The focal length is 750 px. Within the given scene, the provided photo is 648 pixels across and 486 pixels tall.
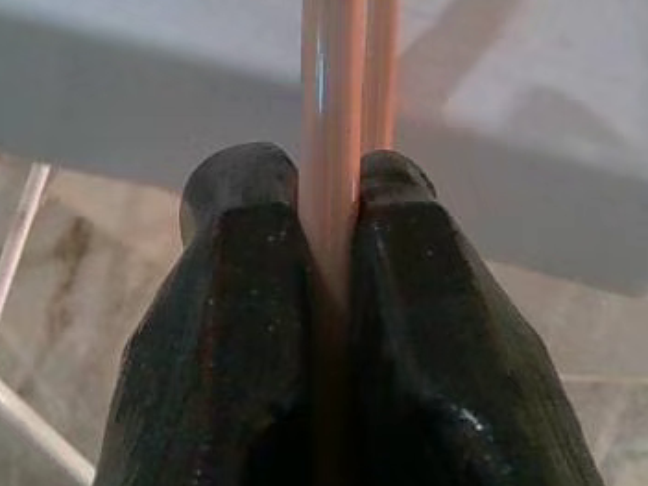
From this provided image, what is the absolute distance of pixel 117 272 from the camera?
37.91 inches

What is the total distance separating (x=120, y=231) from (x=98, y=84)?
0.886m

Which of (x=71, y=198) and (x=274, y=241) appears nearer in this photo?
(x=274, y=241)

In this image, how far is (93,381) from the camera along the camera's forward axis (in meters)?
0.871

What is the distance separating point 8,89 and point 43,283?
830mm

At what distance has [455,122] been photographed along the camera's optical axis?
15.7 cm

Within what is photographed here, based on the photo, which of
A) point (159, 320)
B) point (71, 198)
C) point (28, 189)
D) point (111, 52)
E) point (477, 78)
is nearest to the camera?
point (159, 320)

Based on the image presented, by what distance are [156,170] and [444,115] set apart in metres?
0.062

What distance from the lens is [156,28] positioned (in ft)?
0.459

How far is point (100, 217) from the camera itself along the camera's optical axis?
3.286ft

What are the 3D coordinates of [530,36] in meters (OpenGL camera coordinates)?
(0.049, 0.049, -0.178)

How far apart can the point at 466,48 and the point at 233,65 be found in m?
0.056

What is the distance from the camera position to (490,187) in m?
0.171

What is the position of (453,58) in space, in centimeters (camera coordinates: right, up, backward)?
(2.8, 4.1, -16.5)

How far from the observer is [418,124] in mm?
156

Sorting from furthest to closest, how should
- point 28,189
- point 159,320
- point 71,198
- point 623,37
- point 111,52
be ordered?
point 71,198 > point 28,189 > point 623,37 > point 111,52 > point 159,320

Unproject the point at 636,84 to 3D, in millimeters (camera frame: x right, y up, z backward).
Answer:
(72, 37, -177)

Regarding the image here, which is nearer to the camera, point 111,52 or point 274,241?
point 274,241

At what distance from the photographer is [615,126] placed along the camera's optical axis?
0.544ft

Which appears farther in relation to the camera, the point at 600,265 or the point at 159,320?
the point at 600,265

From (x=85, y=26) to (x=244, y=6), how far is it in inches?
1.29

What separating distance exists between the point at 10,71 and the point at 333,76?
9.1 centimetres

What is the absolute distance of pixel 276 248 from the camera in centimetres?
7.0
